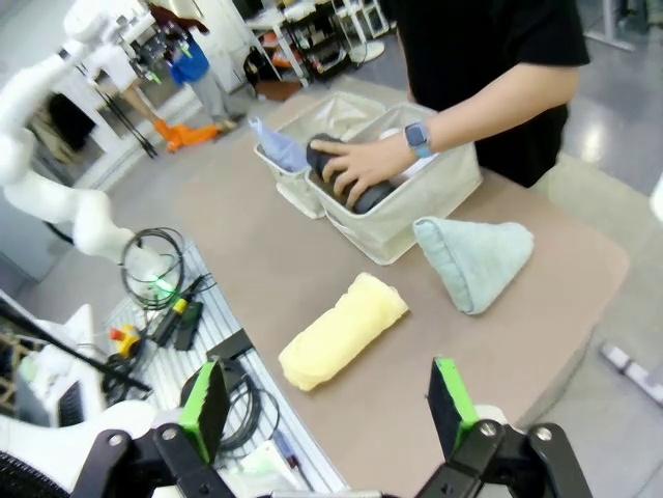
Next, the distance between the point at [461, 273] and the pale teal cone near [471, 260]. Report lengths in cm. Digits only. 2.3
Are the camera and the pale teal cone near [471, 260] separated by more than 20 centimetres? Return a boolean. true
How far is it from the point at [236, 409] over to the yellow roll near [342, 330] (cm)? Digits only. 40.6
